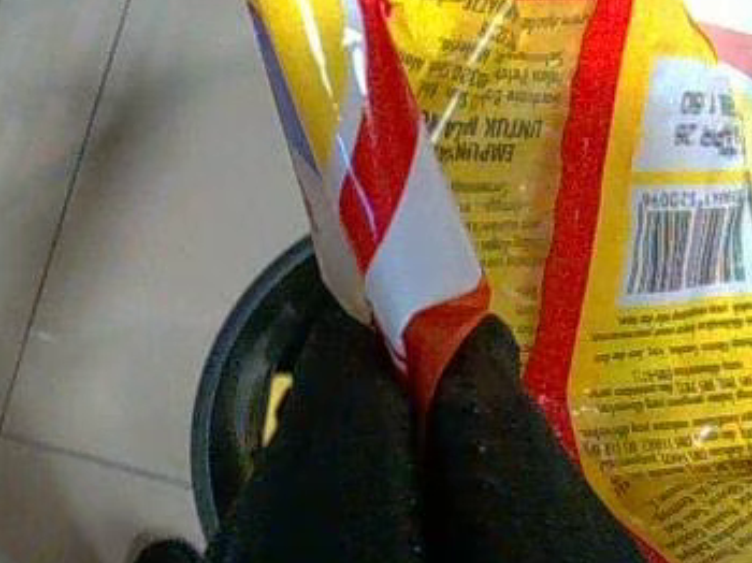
- Planning a pinch grasp on the barcode: how wide is it?
- 1.2 cm
